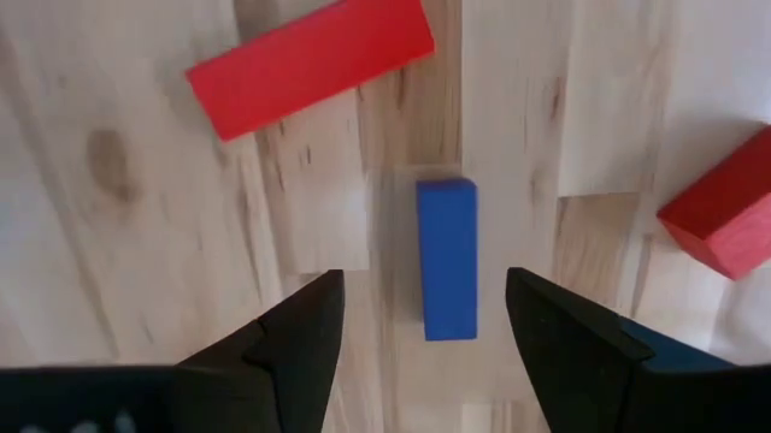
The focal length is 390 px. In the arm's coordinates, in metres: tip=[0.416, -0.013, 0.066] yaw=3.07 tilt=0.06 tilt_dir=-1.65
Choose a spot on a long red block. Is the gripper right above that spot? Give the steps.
Long red block: at (311, 63)
Going straight down, the gripper lands at: (418, 219)
Offset right in the image ≈ -0.041 m
Offset up in the image ≈ 0.062 m
Image right, in the arm's axes = (cos(yaw), sin(yaw)) = (cos(3.07), sin(3.07)) = (-0.997, 0.072)
Image up, in the arm's axes = (-sin(yaw), cos(yaw)) = (-0.072, -0.997)
Move = offset right * image right + offset up * image up = -0.041 * (-0.997, 0.072) + 0.062 * (-0.072, -0.997) = (0.036, -0.065) m
Goal = tip + move = (0.416, -0.013) + (0.036, -0.065) = (0.452, -0.078) m
Length of the move = sqrt(0.036^2 + (-0.065)^2) = 0.074 m
Lined up (within 0.02 m)? 0.074 >= 0.02, so no
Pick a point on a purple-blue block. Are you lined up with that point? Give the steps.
Purple-blue block: at (446, 257)
Going straight down, the gripper lands at: (418, 219)
Offset right in the image ≈ 0.013 m
Offset up in the image ≈ -0.017 m
Image right, in the arm's axes = (cos(yaw), sin(yaw)) = (cos(3.07), sin(3.07)) = (-0.997, 0.072)
Image up, in the arm's axes = (-sin(yaw), cos(yaw)) = (-0.072, -0.997)
Move = offset right * image right + offset up * image up = 0.013 * (-0.997, 0.072) + (-0.017) * (-0.072, -0.997) = (-0.012, 0.018) m
Goal = tip + move = (0.416, -0.013) + (-0.012, 0.018) = (0.404, 0.005) m
Length of the move = sqrt((-0.012)^2 + 0.018^2) = 0.022 m
Lined up (within 0.02 m)? 0.022 >= 0.02, so no
